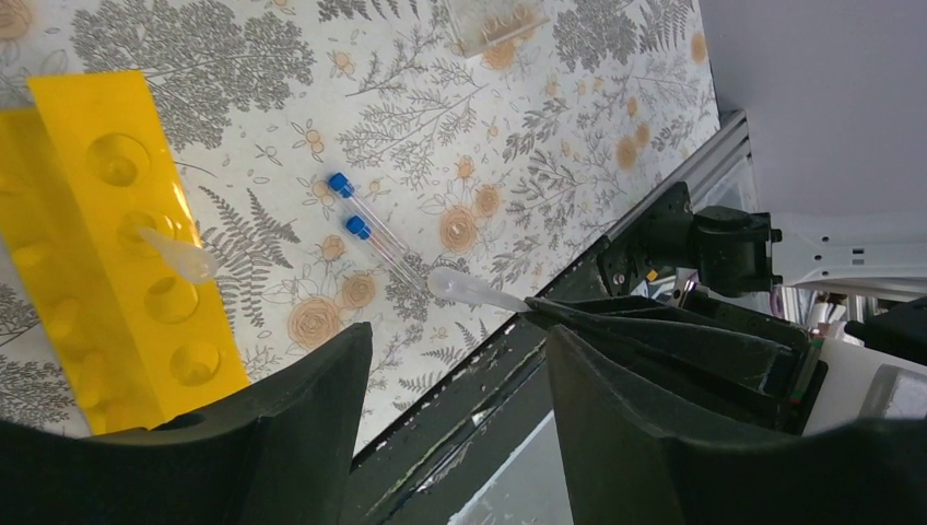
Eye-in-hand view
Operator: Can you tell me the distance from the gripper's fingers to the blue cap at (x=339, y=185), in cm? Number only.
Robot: 22.0
